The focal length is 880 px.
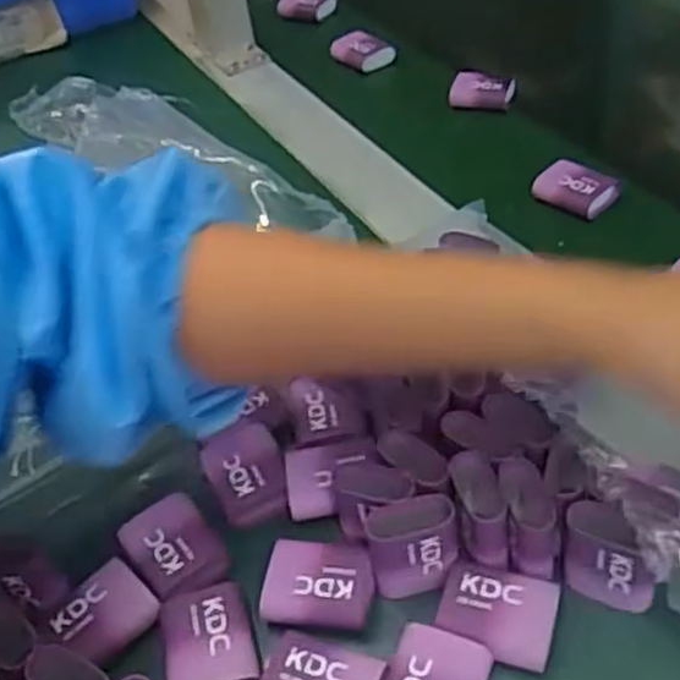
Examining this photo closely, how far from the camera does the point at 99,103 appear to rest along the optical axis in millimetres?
650

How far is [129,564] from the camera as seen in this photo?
37.2cm

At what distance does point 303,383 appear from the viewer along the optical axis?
1.386 feet

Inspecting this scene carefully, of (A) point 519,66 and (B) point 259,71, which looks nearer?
(B) point 259,71

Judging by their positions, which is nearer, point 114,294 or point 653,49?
point 114,294

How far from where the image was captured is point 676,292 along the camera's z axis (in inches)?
11.09

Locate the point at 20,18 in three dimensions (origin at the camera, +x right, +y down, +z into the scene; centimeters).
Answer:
(-27.6, -27.8, 76.3)

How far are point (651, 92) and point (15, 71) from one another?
0.94 metres

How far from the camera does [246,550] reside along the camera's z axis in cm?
38.1

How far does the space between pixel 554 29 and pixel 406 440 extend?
976 millimetres

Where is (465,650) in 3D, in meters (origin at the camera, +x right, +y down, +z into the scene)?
(0.046, 0.113, 0.323)

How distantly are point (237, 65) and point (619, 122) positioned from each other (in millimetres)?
875

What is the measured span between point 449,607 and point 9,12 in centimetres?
65.3

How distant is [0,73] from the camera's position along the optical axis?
788mm

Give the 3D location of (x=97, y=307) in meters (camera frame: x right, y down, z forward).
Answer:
(-0.084, -0.011, 0.307)

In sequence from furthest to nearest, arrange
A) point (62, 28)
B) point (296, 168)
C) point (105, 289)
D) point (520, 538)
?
1. point (62, 28)
2. point (296, 168)
3. point (520, 538)
4. point (105, 289)

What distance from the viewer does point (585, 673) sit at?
1.073ft

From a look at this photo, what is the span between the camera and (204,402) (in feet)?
1.16

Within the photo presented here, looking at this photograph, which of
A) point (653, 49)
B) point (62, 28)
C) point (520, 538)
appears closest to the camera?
point (520, 538)

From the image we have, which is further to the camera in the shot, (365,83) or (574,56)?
(574,56)

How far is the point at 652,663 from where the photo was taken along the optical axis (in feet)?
1.06

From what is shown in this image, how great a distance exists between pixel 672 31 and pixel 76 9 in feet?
2.63

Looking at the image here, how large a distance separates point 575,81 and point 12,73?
0.88 m
